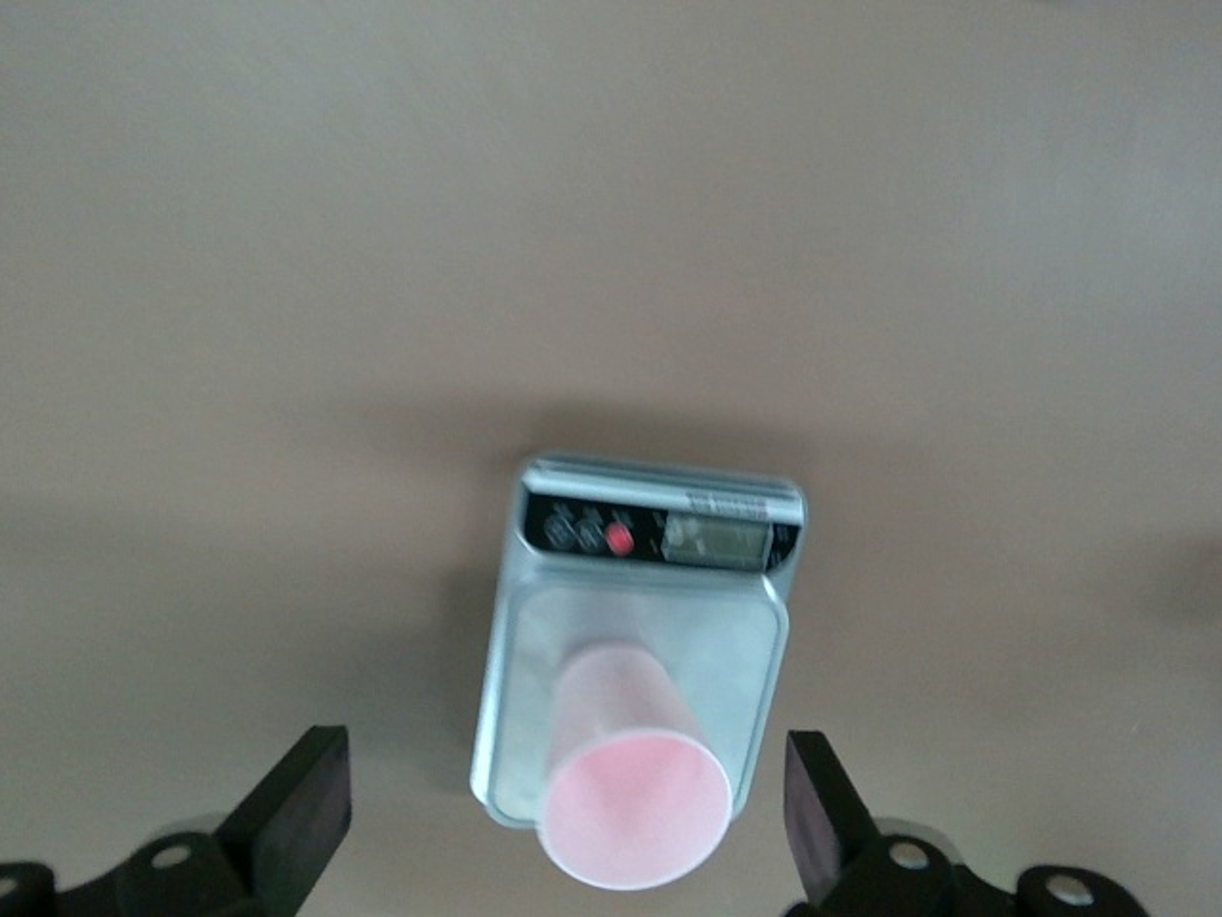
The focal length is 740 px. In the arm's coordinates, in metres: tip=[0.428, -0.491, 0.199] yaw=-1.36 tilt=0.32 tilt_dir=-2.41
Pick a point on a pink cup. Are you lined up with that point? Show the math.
Pink cup: pixel (631, 784)
Going straight down, the gripper lands at: (524, 445)
Gap right in the picture: about 0.029 m
Gap up in the picture: about -0.102 m
Picture right, in the arm's axes = (cos(yaw), sin(yaw)) = (cos(-1.36), sin(-1.36)) = (0.209, -0.978)
Picture up, in the arm's axes = (-sin(yaw), cos(yaw)) = (0.978, 0.209)
Move = gap right * picture right + gap up * picture up = 0.029 * (0.209, -0.978) + (-0.102) * (0.978, 0.209) = (-0.094, -0.050) m
New position = tip + move = (0.428, -0.491) + (-0.094, -0.050) = (0.334, -0.541) m
Distance to move = sqrt((-0.094)^2 + (-0.050)^2) = 0.106 m
Lined up (within 0.02 m)? 0.106 >= 0.02, so no
